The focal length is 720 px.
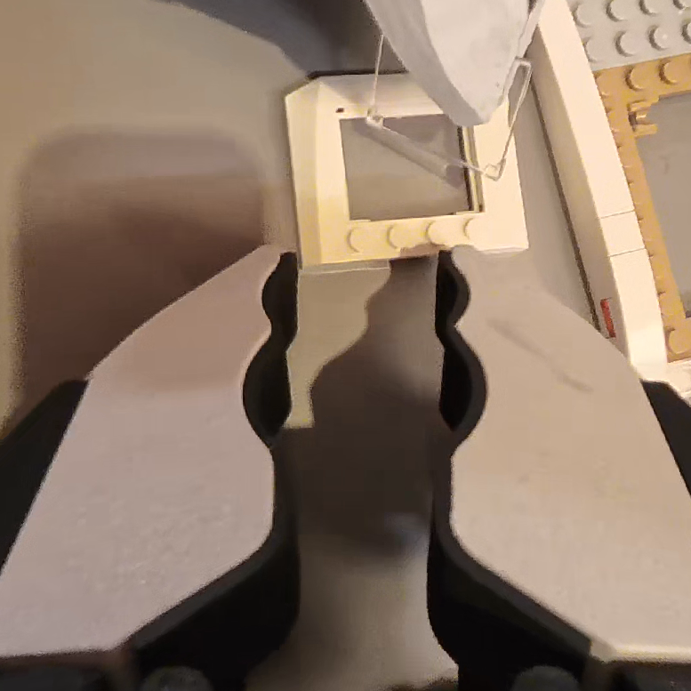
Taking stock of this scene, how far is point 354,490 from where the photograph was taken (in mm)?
147

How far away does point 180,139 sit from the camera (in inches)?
5.79

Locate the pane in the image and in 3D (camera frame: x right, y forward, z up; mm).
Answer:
[429, 138], at (19, 151, 45)

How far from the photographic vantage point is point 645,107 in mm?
150

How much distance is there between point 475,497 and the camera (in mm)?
78

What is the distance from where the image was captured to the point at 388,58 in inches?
5.98
